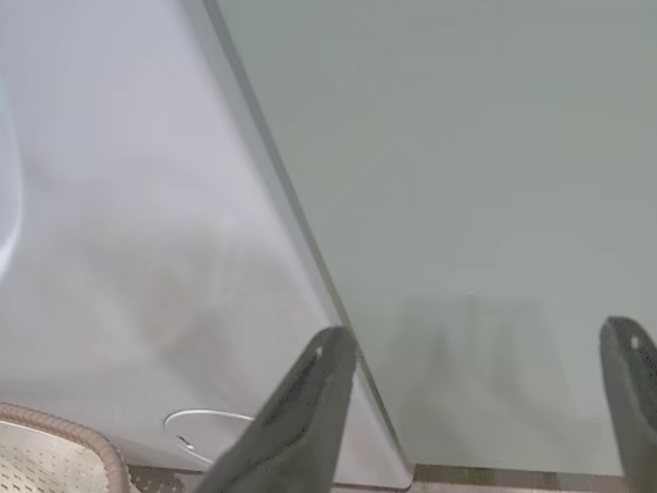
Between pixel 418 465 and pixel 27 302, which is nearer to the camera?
pixel 27 302

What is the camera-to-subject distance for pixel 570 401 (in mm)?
294

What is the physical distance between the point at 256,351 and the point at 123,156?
0.13 meters

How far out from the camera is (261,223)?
0.25 m

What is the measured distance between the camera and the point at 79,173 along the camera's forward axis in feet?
0.84

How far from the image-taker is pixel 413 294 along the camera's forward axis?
0.26 metres

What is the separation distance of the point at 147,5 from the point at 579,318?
0.638ft

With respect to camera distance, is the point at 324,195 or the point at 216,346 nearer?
the point at 324,195

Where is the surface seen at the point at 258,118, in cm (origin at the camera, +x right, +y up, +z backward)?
(-2.3, 4.3, -21.7)

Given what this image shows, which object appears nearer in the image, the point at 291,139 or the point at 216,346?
the point at 291,139

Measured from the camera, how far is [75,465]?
0.44 m

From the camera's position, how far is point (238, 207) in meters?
0.25

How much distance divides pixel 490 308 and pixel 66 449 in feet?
1.02

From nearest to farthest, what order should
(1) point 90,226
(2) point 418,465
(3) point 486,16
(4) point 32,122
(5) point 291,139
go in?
1. (3) point 486,16
2. (5) point 291,139
3. (4) point 32,122
4. (1) point 90,226
5. (2) point 418,465

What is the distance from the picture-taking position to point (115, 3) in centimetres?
19.5

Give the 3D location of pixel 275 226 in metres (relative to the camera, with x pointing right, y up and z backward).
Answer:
(-0.020, 0.008, -0.250)

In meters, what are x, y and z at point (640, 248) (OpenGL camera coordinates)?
(0.115, 0.000, -0.206)

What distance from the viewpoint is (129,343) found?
0.35 m

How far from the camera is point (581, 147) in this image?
18.2 cm

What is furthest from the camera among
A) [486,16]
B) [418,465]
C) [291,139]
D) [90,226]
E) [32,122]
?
[418,465]

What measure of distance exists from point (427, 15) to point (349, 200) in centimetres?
8.0

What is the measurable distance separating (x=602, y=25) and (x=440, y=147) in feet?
0.21

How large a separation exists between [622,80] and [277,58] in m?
0.10
